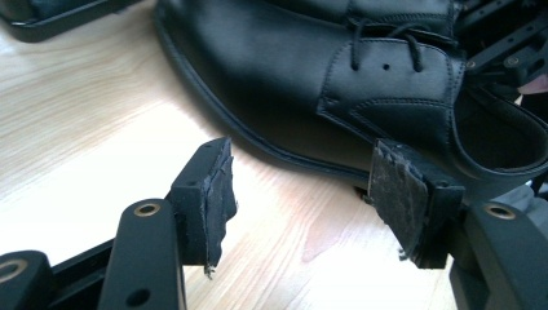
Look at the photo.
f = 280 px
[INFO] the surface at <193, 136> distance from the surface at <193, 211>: 0.131 m.
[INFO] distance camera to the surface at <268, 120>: 0.184 m.
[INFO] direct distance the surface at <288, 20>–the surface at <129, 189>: 0.147 m.
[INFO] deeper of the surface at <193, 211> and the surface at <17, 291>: The surface at <193, 211>.
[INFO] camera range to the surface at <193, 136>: 0.196 m.
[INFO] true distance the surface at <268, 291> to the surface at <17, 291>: 0.145 m.
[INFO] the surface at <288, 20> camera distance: 0.185 m.
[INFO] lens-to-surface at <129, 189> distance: 0.168 m.
